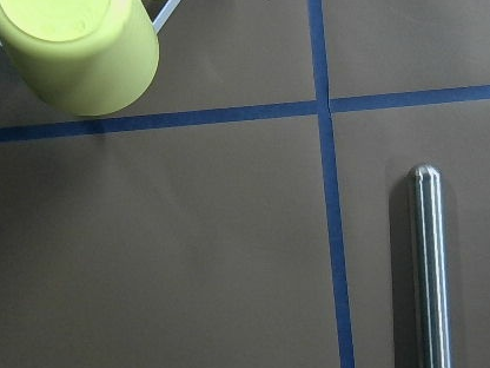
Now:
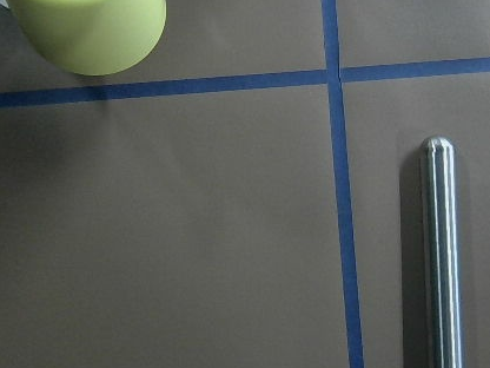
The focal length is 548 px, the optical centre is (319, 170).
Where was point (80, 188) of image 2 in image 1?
[79, 219]
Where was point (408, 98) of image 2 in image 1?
[396, 127]
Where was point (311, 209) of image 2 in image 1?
[303, 236]
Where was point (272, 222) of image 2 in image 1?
[265, 249]
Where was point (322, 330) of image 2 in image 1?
[315, 355]
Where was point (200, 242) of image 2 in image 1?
[196, 270]
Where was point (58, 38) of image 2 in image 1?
[54, 85]
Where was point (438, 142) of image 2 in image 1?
[425, 170]
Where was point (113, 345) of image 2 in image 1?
out of view
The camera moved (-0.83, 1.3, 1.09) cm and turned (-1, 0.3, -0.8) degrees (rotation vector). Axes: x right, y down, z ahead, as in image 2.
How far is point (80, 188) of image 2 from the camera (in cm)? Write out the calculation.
Match in image 1: (79, 219)
Lens distortion: small
Without the rotation = (79, 219) rotated by (1, -0.3, 0.8) degrees = (75, 206)
Disparity in y = 206 - 188 = 18 px
Pixels from centre = 206 - 170 = 36 px
Depth = (focal length · move down - pixels from centre · move ahead) / disparity = (548 · 1.3 - 36 · 1.09) / 18 = (712.4 - 39.24) / 18 = 673.16 / 18 = 37.4 cm
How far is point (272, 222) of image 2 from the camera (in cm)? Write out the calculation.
Match in image 1: (265, 249)
Lens distortion: small
Without the rotation = (265, 249) rotated by (1, -0.3, 0.8) degrees = (261, 239)
Disparity in y = 239 - 222 = 17 px
Pixels from centre = 239 - 170 = 69 px
Depth = (focal length · move down - pixels from centre · move ahead) / disparity = (548 · 1.3 - 69 · 1.09) / 17 = (712.4 - 75.21) / 17 = 637.19 / 17 = 37.5 cm
